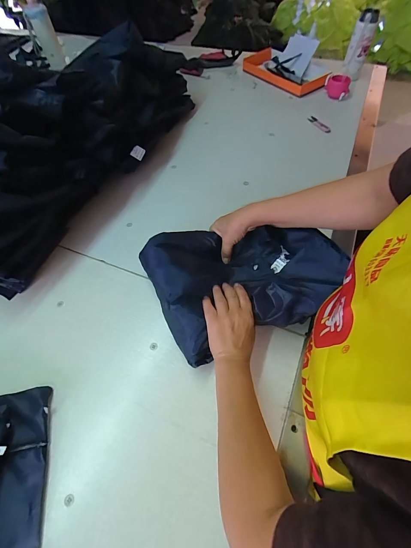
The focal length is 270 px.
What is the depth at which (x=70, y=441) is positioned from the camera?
0.414 metres

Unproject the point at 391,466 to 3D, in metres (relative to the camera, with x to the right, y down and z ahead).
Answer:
(0.117, 0.121, 0.168)

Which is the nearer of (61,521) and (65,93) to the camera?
(61,521)

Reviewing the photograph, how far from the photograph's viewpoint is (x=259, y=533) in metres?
0.218

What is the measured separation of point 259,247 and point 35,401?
463 mm

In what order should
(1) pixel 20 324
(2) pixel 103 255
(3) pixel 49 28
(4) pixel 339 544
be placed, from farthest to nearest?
(3) pixel 49 28 > (2) pixel 103 255 > (1) pixel 20 324 > (4) pixel 339 544

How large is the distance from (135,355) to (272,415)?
0.823 ft

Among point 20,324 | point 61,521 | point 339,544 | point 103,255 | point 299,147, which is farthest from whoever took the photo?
point 299,147

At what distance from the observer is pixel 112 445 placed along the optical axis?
41.2 centimetres

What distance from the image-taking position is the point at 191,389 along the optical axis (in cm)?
45.1

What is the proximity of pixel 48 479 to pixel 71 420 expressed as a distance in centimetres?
7.5

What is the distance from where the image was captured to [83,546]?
13.59 inches

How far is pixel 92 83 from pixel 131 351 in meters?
0.558

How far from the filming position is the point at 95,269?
23.42 inches

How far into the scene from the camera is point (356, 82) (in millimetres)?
978

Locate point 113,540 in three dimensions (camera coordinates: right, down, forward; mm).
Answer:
(-120, 346, 349)

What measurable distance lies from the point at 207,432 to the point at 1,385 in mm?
356

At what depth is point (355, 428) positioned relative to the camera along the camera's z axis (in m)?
0.199

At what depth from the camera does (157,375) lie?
18.24 inches

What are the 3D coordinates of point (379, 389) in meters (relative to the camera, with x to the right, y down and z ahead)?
(0.119, 0.080, 0.184)

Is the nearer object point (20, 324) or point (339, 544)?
point (339, 544)

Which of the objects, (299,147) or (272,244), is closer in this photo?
(272,244)

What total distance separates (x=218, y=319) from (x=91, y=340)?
0.841 ft
